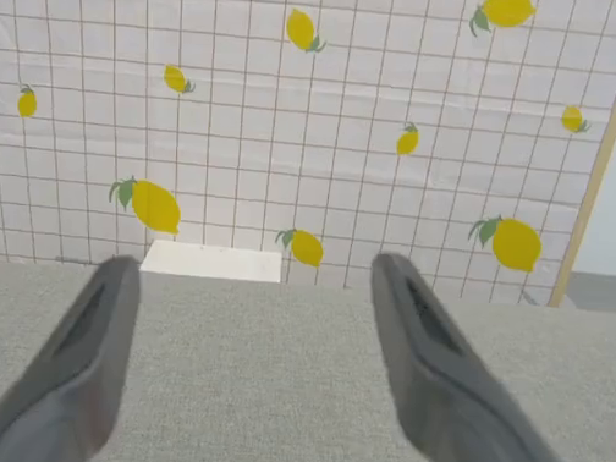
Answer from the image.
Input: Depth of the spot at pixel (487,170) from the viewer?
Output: 95.2cm
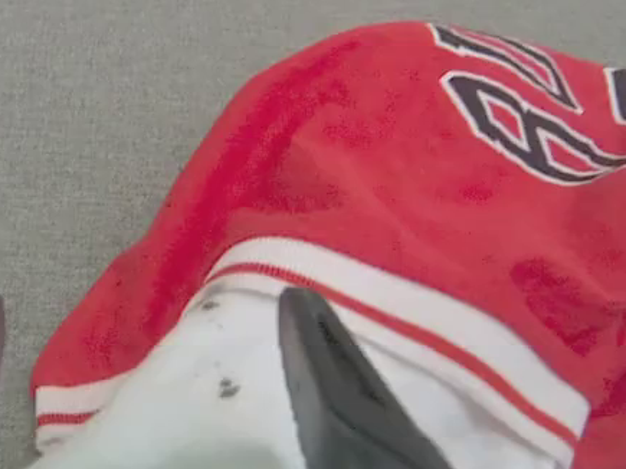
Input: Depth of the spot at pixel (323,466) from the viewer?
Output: 8.6cm
